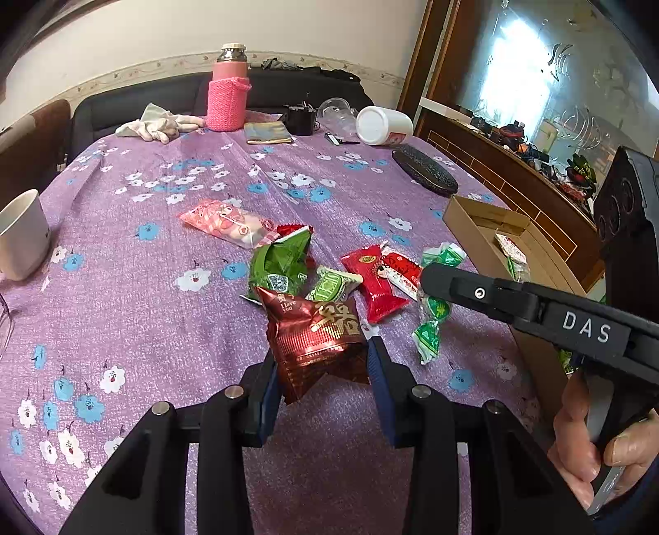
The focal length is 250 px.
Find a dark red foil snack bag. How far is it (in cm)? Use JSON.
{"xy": [314, 333], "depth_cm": 10.3}
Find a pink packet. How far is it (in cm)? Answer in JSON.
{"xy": [229, 222], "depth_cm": 19.6}
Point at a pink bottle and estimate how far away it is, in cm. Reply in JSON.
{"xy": [229, 90], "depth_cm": 34.9}
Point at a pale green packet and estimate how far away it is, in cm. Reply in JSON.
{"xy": [333, 283], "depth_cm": 16.8}
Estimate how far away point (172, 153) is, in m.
0.313
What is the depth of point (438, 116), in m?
1.097
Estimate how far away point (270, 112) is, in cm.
116.3
